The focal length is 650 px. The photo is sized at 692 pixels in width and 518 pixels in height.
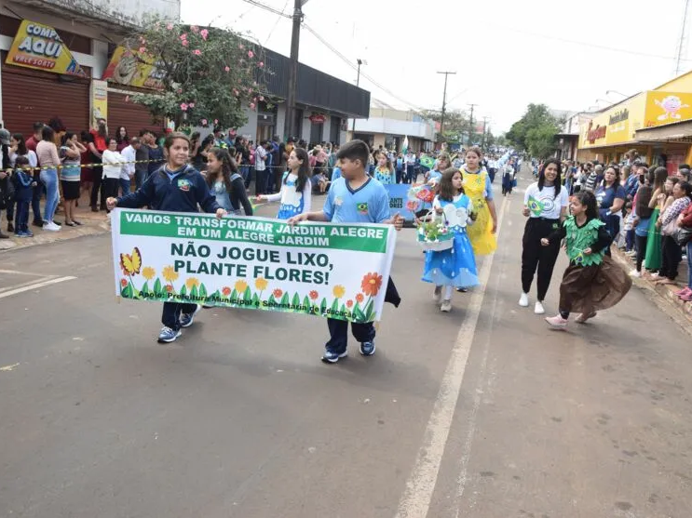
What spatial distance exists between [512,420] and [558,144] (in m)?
68.5

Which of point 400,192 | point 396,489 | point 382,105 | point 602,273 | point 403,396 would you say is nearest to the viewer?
point 396,489

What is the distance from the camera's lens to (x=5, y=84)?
14.9 m

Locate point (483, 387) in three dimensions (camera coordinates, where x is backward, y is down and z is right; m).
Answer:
(-5.16, 1.03, 1.10)

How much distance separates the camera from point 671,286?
9.70m

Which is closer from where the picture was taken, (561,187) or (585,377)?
(585,377)

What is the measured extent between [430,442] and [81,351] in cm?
305

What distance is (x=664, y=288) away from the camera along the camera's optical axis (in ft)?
32.0

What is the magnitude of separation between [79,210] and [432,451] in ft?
39.7

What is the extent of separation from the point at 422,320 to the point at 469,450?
3.03 meters

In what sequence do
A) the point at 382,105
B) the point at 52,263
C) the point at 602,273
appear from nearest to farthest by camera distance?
the point at 602,273, the point at 52,263, the point at 382,105

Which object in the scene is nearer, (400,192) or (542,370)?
(542,370)

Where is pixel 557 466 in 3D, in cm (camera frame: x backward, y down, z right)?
(-392, 126, 129)

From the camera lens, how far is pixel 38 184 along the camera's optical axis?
37.6 feet

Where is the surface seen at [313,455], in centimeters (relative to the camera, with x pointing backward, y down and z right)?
(-387, 118, -19)

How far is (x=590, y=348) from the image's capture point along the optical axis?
6.52 metres

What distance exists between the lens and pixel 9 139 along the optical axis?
34.6 feet

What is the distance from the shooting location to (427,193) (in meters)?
10.1

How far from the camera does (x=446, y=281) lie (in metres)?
7.49

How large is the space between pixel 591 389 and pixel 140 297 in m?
3.94

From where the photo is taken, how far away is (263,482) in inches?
139

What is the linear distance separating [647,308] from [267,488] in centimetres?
697

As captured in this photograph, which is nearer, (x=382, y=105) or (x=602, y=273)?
(x=602, y=273)
